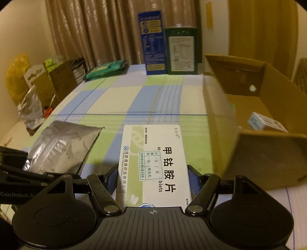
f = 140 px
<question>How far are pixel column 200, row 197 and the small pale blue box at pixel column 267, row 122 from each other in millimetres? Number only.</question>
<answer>242</answer>
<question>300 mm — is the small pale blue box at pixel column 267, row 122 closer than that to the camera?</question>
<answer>Yes</answer>
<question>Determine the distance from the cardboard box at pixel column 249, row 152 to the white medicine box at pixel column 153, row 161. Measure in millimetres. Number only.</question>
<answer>100</answer>
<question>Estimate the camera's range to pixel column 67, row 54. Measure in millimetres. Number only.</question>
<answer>1397</answer>
